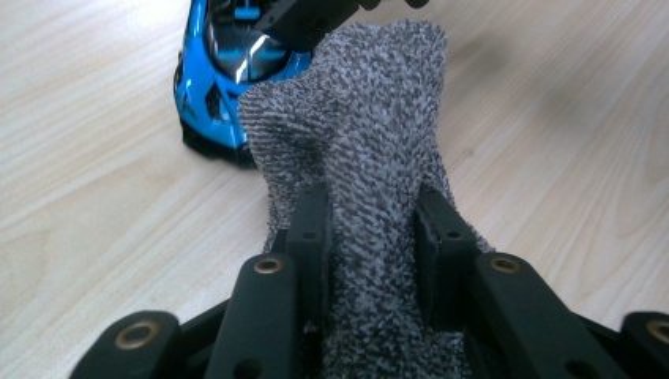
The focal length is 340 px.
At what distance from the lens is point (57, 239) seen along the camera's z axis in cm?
14.5

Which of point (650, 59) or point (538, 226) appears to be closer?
point (538, 226)

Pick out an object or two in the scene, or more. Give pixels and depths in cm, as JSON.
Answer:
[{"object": "grey sock", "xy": [363, 149], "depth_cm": 7.7}]

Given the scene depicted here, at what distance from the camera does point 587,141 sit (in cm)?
19.3

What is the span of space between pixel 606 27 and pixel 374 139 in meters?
0.264

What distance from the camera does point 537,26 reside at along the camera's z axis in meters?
0.232

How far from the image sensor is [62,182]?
0.510 ft

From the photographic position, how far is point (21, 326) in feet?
0.428

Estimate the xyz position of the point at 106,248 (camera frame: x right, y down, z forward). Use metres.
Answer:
(-0.098, 0.025, 0.145)

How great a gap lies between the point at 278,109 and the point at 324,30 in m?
0.080

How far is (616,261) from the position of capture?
0.164m

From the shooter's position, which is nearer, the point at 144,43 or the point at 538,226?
the point at 538,226

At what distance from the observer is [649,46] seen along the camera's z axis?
234mm

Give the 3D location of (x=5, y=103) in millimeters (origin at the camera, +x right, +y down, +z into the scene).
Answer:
(-164, -43, 169)

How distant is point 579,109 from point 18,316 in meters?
0.295

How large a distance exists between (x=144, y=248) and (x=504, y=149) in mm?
185

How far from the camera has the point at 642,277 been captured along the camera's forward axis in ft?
0.530

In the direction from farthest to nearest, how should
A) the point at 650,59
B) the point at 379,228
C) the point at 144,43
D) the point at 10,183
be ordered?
the point at 650,59, the point at 144,43, the point at 10,183, the point at 379,228
